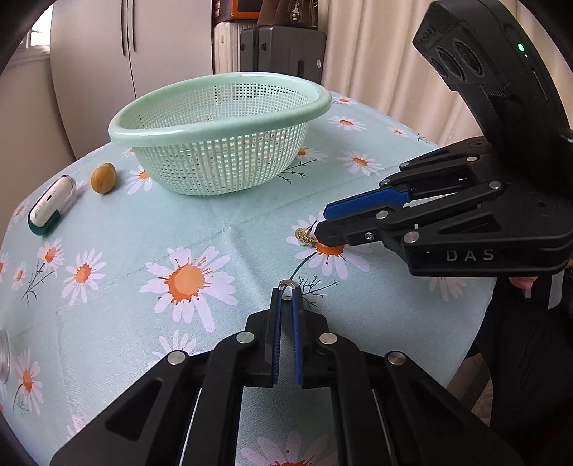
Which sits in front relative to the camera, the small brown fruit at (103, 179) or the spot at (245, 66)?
The small brown fruit at (103, 179) sits closer.
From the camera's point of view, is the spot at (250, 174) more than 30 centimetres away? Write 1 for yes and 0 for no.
0
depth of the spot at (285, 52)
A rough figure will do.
Close to 29 inches.
